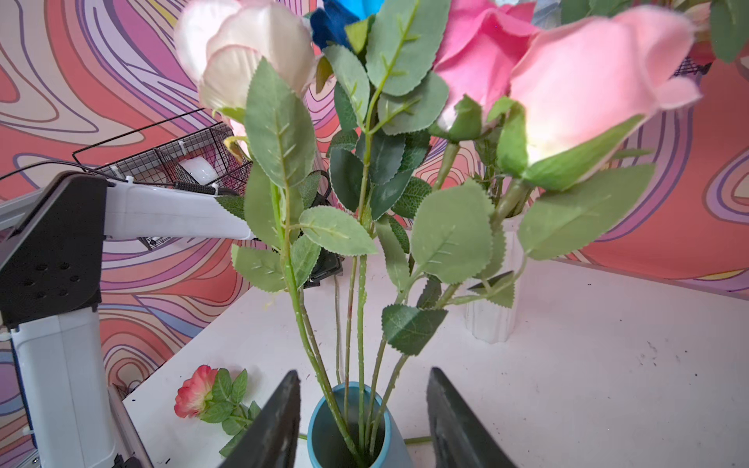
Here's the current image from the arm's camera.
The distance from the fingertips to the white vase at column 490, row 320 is 42.5cm.
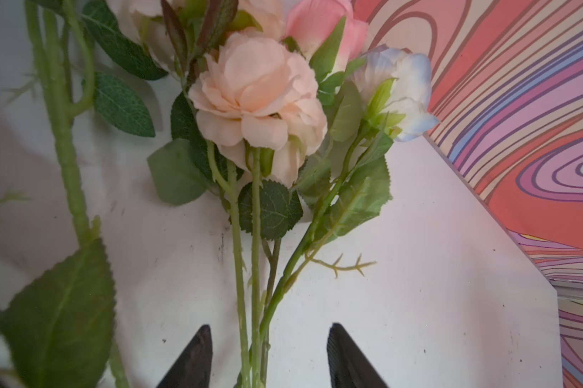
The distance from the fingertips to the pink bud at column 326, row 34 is 16.8cm.
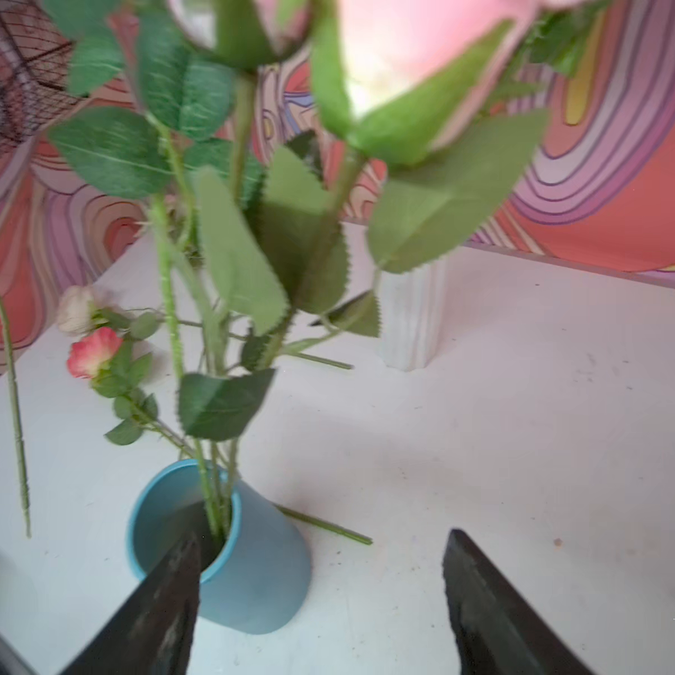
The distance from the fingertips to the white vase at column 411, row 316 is 37.1cm.
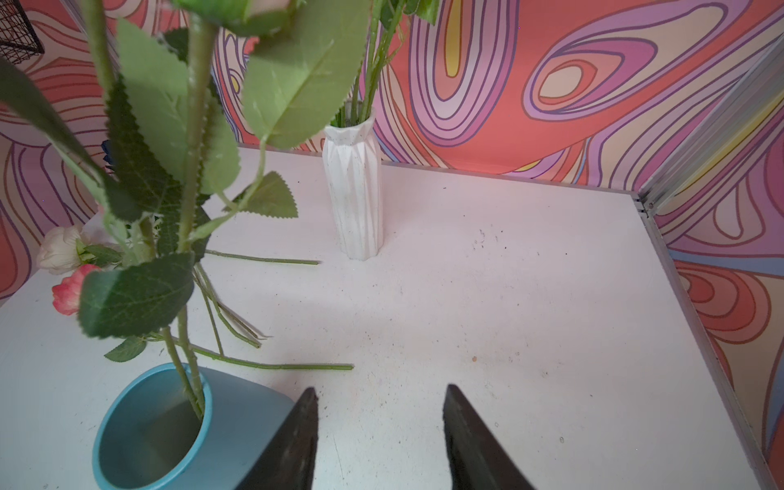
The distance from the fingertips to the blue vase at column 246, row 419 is 18.1cm.
